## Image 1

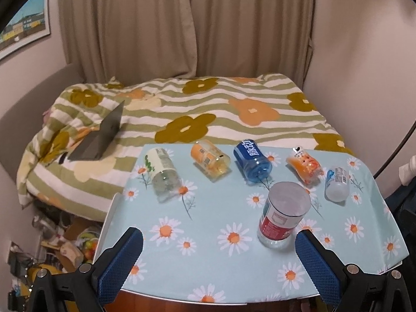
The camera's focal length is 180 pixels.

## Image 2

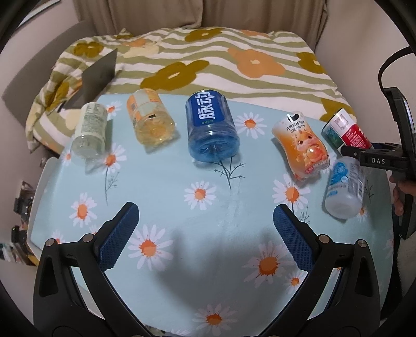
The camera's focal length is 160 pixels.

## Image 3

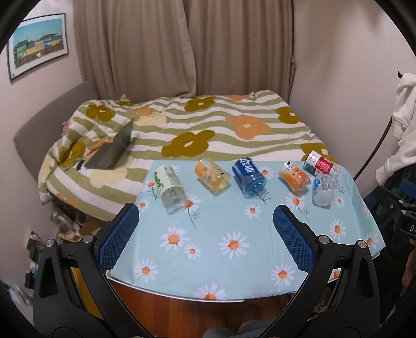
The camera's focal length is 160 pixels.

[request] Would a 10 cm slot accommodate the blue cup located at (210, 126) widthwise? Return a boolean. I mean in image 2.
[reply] true
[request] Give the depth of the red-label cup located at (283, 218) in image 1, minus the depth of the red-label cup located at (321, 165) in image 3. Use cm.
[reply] -16.6
